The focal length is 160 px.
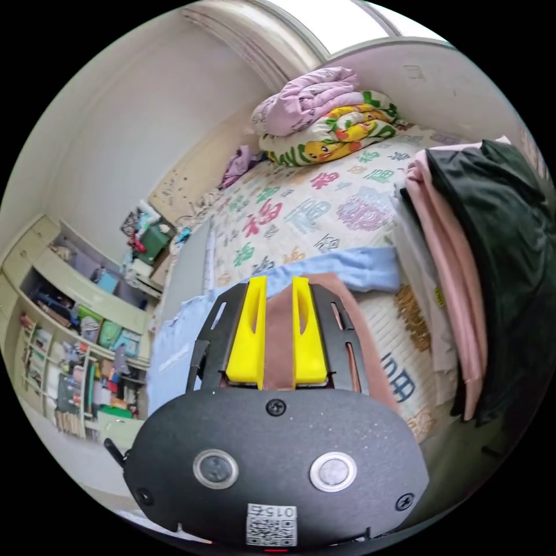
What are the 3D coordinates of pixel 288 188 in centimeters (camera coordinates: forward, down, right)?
(115.3, -72.9, 8.2)

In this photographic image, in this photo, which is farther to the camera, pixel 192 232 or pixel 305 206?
pixel 192 232

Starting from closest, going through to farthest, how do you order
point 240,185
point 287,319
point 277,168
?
point 287,319 → point 277,168 → point 240,185

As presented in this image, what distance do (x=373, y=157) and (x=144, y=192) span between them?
369.1cm

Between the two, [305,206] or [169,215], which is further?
[169,215]

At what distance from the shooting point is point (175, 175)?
2.26m

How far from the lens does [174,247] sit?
235.4 centimetres

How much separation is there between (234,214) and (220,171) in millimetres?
1697

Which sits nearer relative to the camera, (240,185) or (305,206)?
(305,206)

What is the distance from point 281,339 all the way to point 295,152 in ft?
4.82

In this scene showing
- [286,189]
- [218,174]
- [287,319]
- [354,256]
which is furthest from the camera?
[218,174]

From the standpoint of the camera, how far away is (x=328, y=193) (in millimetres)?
852

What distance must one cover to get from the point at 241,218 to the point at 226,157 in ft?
6.55

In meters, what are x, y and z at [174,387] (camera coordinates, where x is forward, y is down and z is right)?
(0.720, 0.621, -0.609)

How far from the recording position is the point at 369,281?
0.49 metres

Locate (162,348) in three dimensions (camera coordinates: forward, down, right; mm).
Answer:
(1019, 519, -904)

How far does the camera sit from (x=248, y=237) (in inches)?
41.88

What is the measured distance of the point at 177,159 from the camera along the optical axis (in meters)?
2.11

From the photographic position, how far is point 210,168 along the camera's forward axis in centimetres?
235.4

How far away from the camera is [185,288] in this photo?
1.27 meters

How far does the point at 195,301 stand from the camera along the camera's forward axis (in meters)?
1.00

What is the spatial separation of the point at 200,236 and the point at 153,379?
1.56 metres

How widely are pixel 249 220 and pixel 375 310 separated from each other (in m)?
1.08
